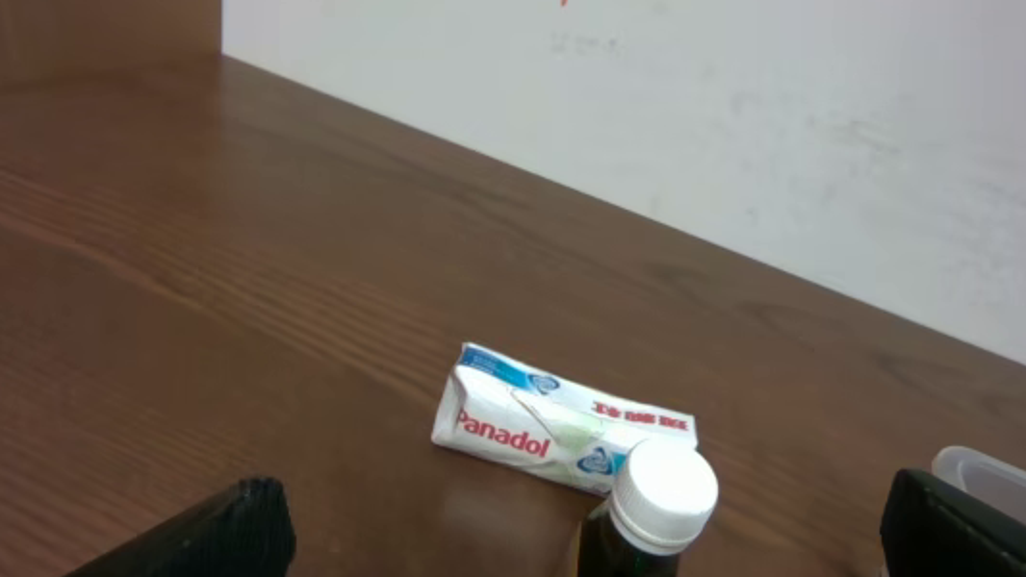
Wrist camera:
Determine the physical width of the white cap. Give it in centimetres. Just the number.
2.8
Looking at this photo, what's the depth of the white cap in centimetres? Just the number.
18.2
